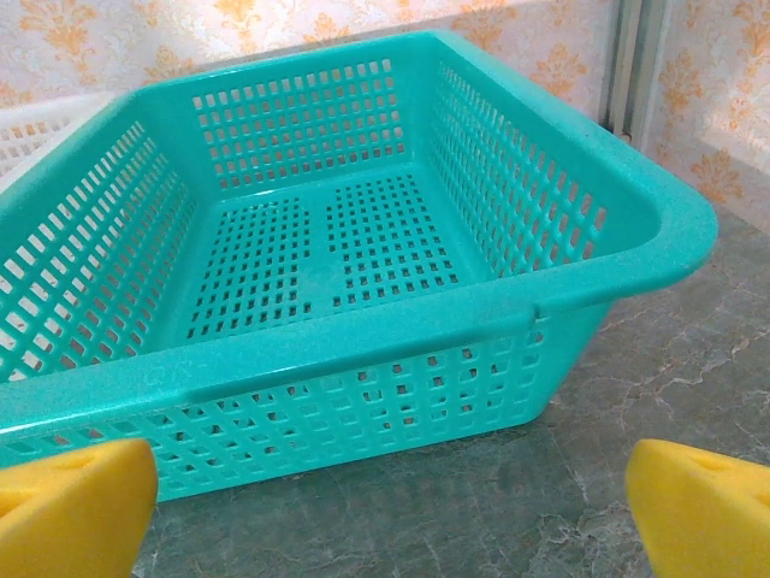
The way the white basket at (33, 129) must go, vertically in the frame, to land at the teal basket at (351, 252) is down.
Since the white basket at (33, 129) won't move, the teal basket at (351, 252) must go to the left in the image to meet it.
